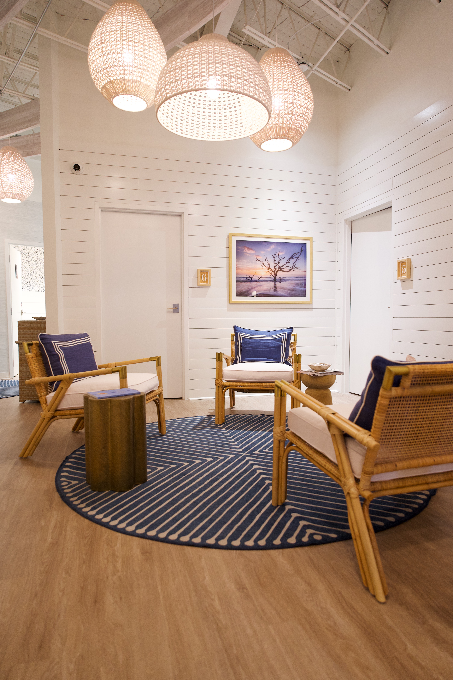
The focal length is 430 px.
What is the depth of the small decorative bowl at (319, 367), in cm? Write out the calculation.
Edges: (308, 365), (329, 367)
True size ≈ 17.7 cm
Apparent size = √((329 − 308)² + (367 − 365)²) = 21 px
Depth = focal length × true size / apparent size = 430 × 17.7 / 21 = 362.4 cm
